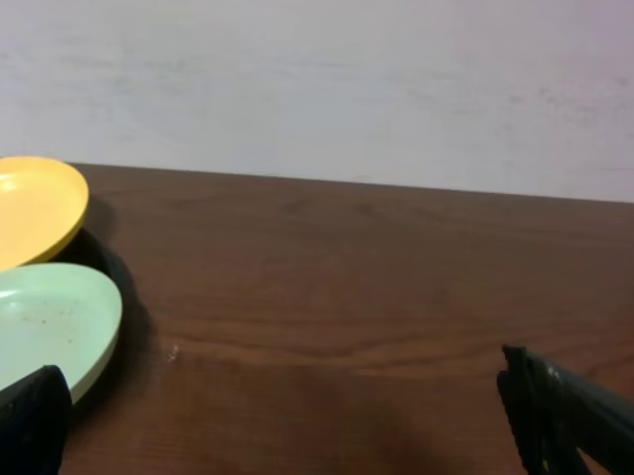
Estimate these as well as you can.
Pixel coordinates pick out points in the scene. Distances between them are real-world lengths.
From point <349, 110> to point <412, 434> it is 0.396 metres.
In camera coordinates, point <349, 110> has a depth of 0.563 metres.
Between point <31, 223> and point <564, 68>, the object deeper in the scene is point <564, 68>.
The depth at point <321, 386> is 0.315 metres.
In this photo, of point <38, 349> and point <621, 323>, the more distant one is point <621, 323>.
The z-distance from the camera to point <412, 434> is 0.292 metres.
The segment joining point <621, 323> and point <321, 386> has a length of 0.290 metres.
